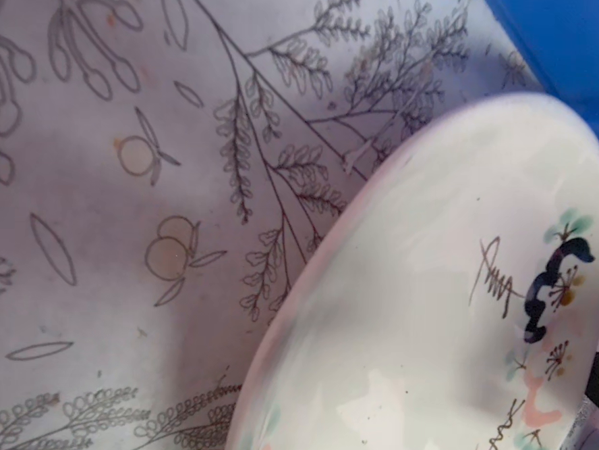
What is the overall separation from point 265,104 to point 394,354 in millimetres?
83

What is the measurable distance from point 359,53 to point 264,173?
0.125 feet

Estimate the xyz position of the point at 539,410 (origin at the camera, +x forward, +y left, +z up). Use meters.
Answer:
(0.209, -0.120, -0.086)

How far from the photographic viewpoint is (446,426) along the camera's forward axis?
17.3 cm

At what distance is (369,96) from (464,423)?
0.13 meters

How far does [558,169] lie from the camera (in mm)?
156

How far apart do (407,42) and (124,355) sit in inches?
4.09

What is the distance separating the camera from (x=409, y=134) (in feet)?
0.45

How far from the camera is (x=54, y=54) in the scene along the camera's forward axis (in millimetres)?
85

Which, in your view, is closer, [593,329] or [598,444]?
[593,329]

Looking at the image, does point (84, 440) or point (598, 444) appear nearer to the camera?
point (84, 440)

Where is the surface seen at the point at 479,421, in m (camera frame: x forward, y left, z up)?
(0.187, -0.080, -0.082)

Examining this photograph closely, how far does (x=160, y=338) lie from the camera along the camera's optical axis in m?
0.10

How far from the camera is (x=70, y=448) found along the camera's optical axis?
0.09m

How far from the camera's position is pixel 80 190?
0.293ft

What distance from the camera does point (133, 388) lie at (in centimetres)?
10.1

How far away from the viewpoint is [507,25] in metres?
0.15

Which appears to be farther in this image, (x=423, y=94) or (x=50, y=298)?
(x=423, y=94)

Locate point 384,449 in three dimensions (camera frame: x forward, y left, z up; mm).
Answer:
(151, -30, -75)

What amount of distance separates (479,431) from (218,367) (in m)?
0.14

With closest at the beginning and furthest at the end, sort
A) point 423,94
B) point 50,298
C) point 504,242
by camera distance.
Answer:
1. point 50,298
2. point 423,94
3. point 504,242

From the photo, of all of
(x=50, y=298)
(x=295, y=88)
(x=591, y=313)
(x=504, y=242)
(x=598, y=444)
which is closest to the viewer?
(x=50, y=298)

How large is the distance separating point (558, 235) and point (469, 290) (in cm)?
5.3
